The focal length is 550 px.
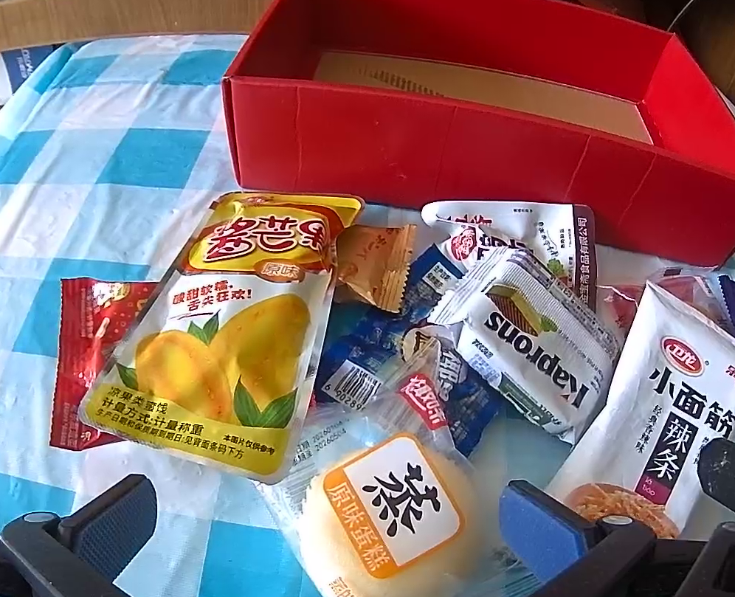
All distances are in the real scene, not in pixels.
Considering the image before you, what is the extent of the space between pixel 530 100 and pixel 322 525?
32.4 cm

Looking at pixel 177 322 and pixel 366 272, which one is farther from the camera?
pixel 366 272

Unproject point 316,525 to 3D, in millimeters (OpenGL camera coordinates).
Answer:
(-14, -65, -150)

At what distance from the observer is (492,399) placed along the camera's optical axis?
21.0 cm

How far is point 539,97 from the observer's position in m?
0.366

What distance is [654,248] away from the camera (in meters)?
0.275

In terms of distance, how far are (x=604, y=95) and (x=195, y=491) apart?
0.389 metres

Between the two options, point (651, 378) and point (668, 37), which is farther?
point (668, 37)

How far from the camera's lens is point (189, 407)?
0.544ft

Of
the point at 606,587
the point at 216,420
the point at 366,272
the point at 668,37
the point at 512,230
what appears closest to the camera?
the point at 606,587

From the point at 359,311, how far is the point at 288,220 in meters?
0.050

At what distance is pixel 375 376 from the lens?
20.9 centimetres

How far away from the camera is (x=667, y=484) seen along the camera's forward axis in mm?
176

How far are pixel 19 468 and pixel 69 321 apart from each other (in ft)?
0.208

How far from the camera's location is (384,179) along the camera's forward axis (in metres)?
0.269

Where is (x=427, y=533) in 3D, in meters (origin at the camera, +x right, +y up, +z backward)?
(0.018, -0.065, -0.144)

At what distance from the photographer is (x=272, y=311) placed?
19.4 cm

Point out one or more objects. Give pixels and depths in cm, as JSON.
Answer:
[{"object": "round steamed cake", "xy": [392, 534], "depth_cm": 14.4}, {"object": "blue-and-white checked tablecloth", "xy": [53, 217], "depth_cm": 26.1}, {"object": "white spicy-strip pack", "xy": [673, 409], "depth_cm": 19.2}, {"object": "yellow mango pouch", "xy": [223, 335], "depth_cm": 18.3}, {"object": "empty red box", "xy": [488, 150], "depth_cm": 24.6}]
